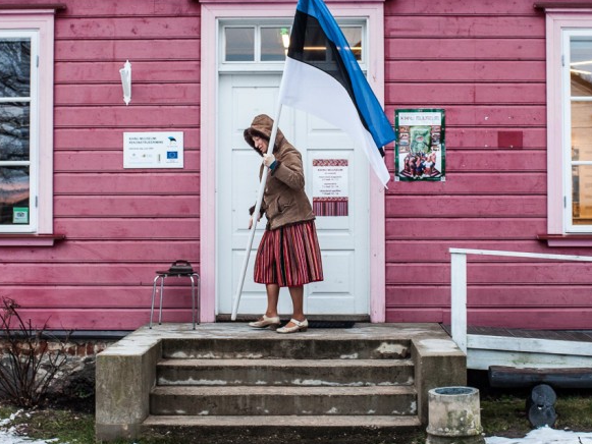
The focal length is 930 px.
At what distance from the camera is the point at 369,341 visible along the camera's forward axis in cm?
702

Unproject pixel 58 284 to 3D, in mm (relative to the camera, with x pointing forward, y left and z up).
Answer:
(8122, 2006, -526)

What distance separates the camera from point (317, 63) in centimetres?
690

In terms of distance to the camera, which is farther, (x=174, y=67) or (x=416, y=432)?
(x=174, y=67)

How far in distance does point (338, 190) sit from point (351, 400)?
2.11 metres

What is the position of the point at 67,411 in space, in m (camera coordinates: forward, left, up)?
(7.52, 1.77, -1.48)

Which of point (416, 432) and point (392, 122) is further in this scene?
point (392, 122)

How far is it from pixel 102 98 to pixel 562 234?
4107 mm

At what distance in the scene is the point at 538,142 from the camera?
7.78m

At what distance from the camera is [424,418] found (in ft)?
20.8

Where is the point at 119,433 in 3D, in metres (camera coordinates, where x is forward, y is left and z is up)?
(6.47, 1.18, -1.42)

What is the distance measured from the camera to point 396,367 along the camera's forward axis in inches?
267

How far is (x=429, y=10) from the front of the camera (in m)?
7.83

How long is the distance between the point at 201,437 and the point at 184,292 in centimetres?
180

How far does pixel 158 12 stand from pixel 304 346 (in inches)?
125

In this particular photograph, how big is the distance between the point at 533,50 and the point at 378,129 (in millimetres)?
1918

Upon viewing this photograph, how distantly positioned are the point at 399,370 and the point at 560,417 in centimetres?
127

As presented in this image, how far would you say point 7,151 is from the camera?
8195mm

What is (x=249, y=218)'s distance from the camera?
8.04 m

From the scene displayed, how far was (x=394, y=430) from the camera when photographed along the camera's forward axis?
248 inches

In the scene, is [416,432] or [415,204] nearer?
[416,432]
